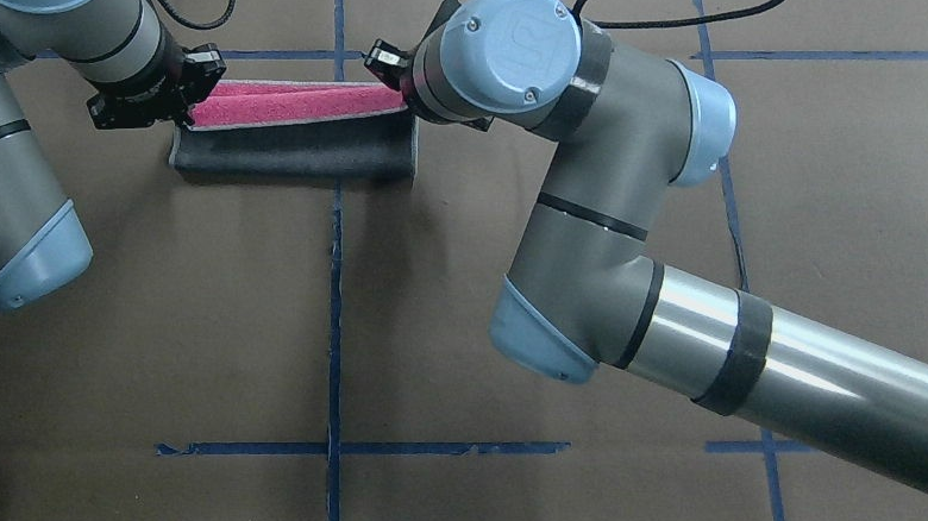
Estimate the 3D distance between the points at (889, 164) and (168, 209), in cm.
73.9
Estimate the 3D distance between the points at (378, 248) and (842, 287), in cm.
45.7
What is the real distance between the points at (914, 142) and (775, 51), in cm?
16.4
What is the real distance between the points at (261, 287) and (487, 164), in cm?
25.9
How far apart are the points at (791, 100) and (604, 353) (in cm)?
50.1
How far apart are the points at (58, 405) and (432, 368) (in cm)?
34.7
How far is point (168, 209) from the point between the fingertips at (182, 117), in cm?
9.5
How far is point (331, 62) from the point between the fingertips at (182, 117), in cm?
17.5
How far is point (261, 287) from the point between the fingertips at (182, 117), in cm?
18.4
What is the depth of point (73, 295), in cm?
80.0
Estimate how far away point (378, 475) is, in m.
0.74
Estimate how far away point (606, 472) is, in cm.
75.5
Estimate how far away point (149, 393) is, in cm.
77.2
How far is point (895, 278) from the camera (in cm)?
81.9
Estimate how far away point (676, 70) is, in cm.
53.5
